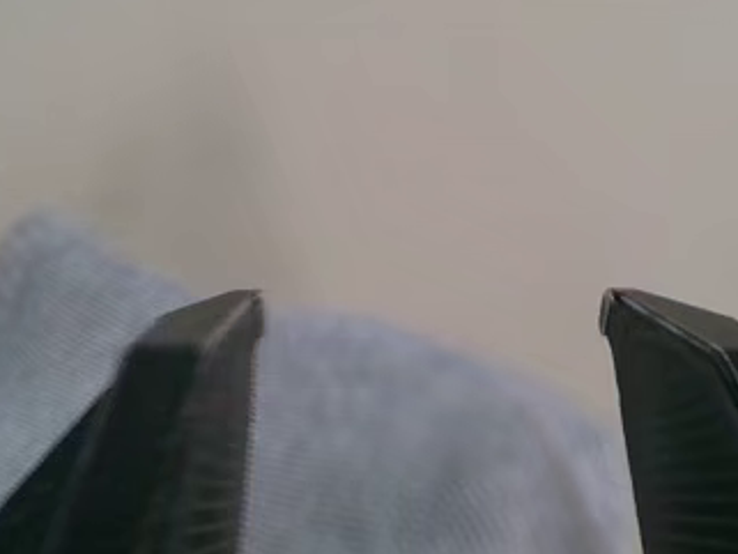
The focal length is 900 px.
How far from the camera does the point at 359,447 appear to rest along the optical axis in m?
0.17

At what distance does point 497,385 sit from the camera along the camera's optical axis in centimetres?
16.8

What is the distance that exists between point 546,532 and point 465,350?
0.148 ft

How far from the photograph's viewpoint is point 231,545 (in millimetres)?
80

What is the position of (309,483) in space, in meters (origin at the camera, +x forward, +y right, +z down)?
(0.165, -0.011, 0.038)

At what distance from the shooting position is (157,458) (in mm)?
67

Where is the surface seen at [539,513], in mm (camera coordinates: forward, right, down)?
(145, 27, 38)

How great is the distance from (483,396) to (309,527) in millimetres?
40

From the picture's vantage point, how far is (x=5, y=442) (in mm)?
203

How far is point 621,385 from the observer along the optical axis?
0.11 meters

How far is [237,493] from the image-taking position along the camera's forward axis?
0.286ft

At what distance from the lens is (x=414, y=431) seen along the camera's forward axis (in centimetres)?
16.6

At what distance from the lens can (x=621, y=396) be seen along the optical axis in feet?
0.36

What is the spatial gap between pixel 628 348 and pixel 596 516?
0.05 meters

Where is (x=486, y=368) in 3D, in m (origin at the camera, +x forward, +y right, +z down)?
(0.172, 0.022, 0.018)
